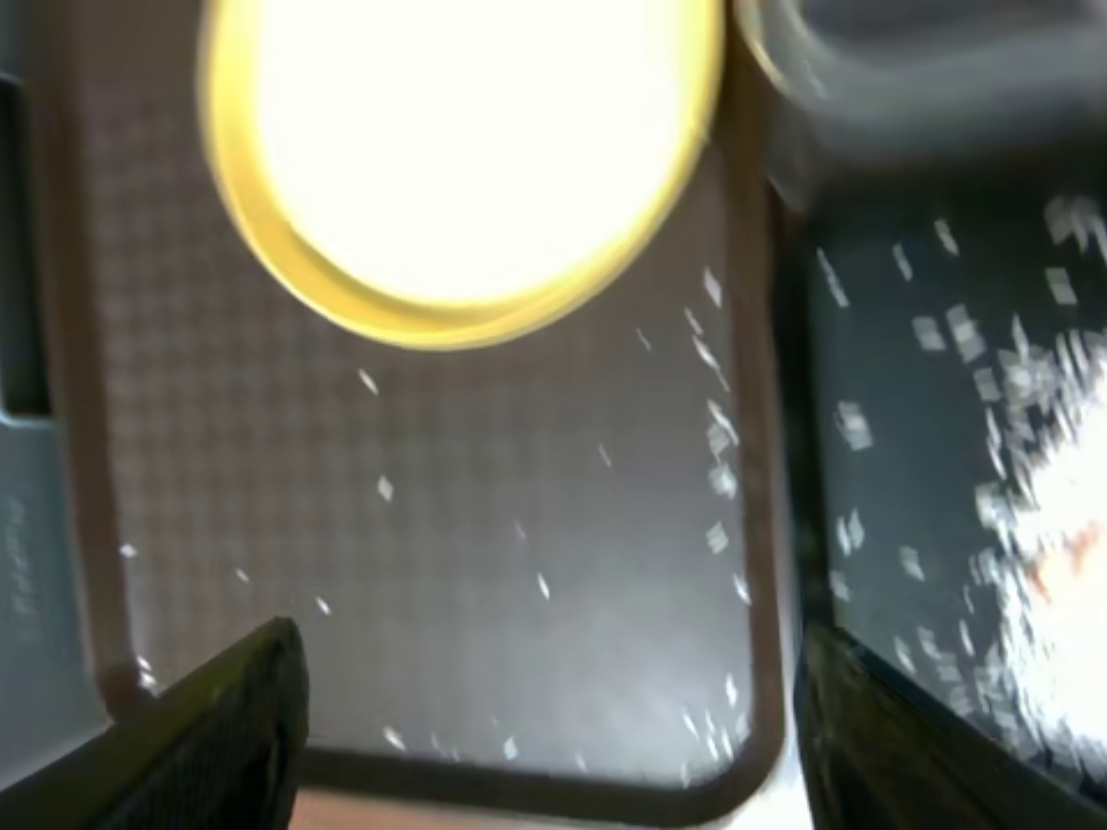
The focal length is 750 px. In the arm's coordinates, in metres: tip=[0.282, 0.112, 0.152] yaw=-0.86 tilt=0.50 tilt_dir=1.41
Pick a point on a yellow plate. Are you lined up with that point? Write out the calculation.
Yellow plate: at (460, 310)
Spot straight below the gripper: (708, 497)
Gap right in the picture ≈ -0.086 m
Gap up in the picture ≈ 0.062 m
Picture right, in the arm's axes = (cos(yaw), sin(yaw)) = (cos(-0.86), sin(-0.86)) = (0.652, -0.758)
Picture up, in the arm's axes = (-sin(yaw), cos(yaw)) = (0.758, 0.652)
Move = gap right * picture right + gap up * picture up = -0.086 * (0.652, -0.758) + 0.062 * (0.758, 0.652) = (-0.009, 0.106) m
Goal = tip + move = (0.282, 0.112) + (-0.009, 0.106) = (0.273, 0.218) m
Length of the move = sqrt((-0.009)^2 + 0.106^2) = 0.106 m
Lined up (within 0.02 m)? 0.106 >= 0.02, so no
